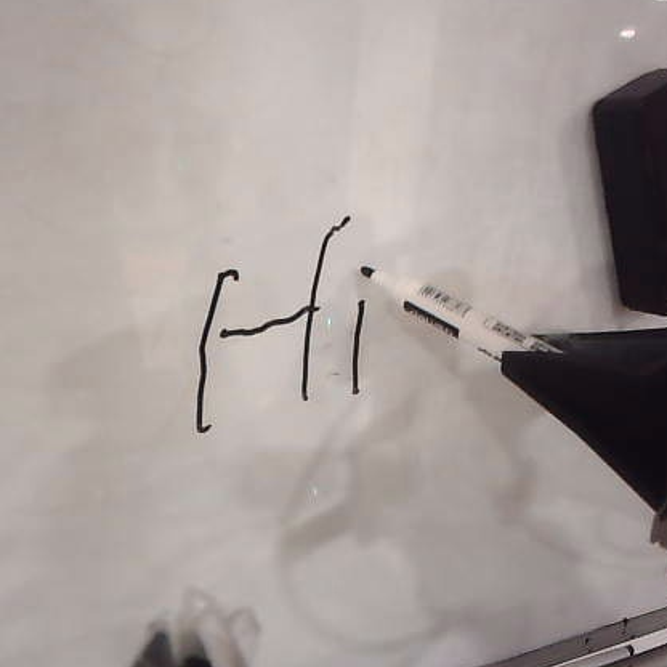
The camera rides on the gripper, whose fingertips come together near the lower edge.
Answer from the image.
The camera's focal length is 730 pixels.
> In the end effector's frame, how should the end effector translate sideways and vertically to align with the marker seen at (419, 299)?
right: 3.4 inches / down: 2.2 inches
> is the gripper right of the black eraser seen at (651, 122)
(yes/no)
no
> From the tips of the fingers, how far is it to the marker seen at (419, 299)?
10.2 inches
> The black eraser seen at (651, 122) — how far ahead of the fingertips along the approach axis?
12.2 inches
